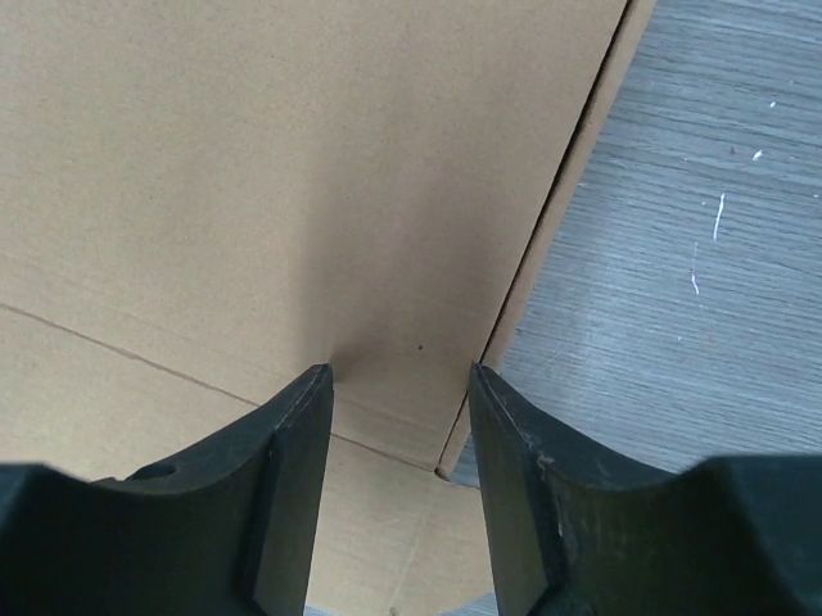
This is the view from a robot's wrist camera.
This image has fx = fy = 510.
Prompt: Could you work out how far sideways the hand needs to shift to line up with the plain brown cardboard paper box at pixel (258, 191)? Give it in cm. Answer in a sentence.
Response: Taken left-right from the claw, the plain brown cardboard paper box at pixel (258, 191) is located 4.2 centimeters to the left.

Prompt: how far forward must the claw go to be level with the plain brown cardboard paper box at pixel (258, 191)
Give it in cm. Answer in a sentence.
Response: Counting only the direction the gripper points, the plain brown cardboard paper box at pixel (258, 191) is ahead of the jaw tips by 4.5 centimeters.

